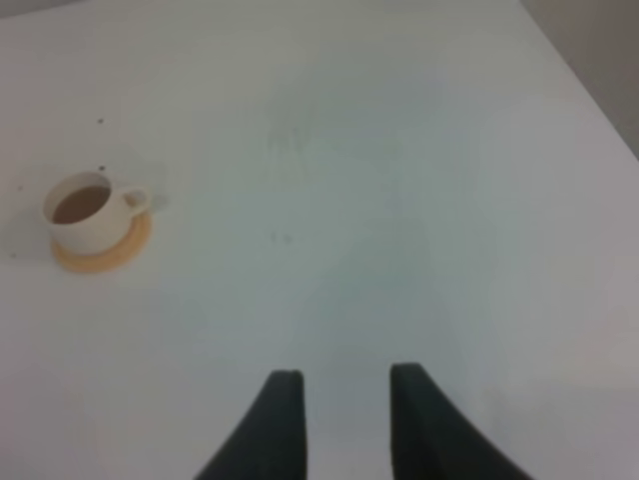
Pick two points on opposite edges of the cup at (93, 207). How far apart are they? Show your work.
Physical size ≈ 6.1 cm
Edges: (65, 179), (123, 237)
Size in the image = √((123 − 65)² + (237 − 179)²) = 82 px
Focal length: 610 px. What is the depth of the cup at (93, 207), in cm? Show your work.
Distance from the camera = focal length × physical size / size in the image = 610 × 6.1 / 82 = 45.4 cm
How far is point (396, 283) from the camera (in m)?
0.444
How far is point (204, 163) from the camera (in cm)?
53.5
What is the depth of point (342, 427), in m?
0.378
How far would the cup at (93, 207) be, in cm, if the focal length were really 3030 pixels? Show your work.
Distance from the camera = focal length × physical size / size in the image = 3030 × 6.1 / 82 = 225.4 cm
